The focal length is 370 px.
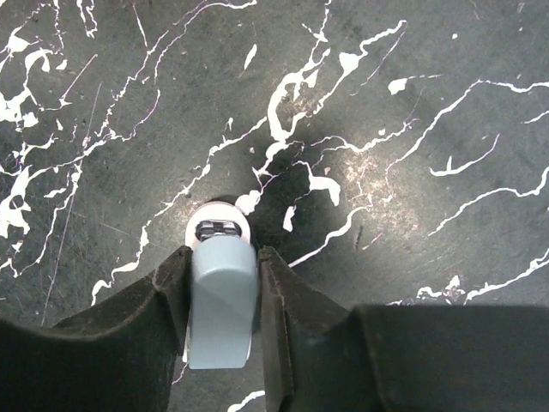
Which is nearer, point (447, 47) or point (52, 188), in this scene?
point (447, 47)

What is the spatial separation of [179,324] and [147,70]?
0.358 ft

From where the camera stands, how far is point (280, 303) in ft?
0.283

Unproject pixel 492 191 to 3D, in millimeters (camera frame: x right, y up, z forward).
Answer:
(86, 6, 154)

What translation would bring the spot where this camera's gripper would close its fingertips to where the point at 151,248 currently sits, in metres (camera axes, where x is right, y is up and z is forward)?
(-0.037, -0.001, 0.023)

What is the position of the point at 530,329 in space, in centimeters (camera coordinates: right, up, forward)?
(2.3, -1.1, 3.5)

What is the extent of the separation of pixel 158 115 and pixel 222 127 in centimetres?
2.9

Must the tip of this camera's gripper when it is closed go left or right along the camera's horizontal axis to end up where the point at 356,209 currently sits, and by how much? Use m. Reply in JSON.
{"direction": "right", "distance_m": 0.055}

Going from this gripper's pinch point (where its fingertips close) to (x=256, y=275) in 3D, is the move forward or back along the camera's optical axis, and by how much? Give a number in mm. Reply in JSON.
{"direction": "back", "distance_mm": 28}

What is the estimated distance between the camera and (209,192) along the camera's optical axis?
0.164m

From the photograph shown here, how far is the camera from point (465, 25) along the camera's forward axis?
144 mm

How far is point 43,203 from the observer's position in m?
0.172

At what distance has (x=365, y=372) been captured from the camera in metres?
0.032

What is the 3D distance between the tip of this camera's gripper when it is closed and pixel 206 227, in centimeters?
1.3

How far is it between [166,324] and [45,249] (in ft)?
0.407

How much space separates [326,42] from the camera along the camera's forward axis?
0.490 feet

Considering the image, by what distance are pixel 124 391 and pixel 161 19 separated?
0.478 ft

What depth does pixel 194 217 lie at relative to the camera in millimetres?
160

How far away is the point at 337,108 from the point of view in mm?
153

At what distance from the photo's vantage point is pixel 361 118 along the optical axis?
0.502 feet

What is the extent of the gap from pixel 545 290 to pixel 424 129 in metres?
0.082

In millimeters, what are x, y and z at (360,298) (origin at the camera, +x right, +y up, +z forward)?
(37, -40, 166)

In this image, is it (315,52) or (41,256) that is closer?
(315,52)
